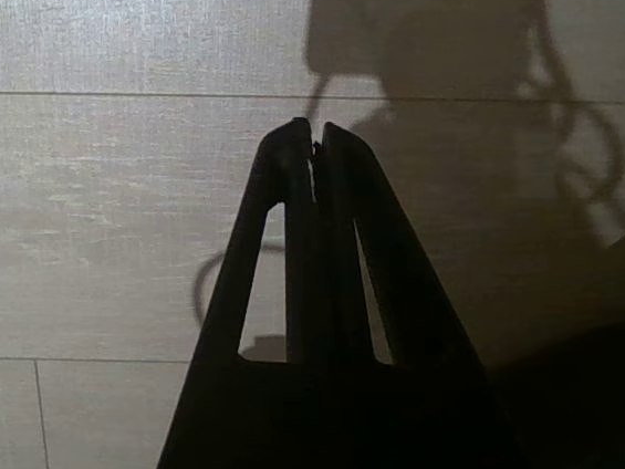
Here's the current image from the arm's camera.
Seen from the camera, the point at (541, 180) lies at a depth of 47.6 centimeters.
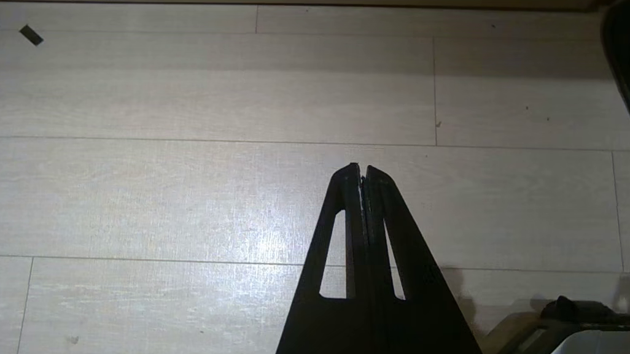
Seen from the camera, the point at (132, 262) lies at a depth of 62.9 centimeters.
